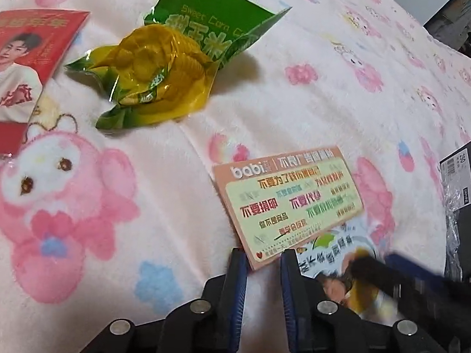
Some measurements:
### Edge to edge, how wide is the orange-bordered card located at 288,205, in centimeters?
5.4cm.

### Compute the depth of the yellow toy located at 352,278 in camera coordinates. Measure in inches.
5.7in.

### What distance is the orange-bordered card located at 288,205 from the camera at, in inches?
5.7in.

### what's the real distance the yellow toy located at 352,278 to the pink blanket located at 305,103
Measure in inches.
5.1in.

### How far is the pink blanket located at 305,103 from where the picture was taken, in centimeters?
19.0cm.

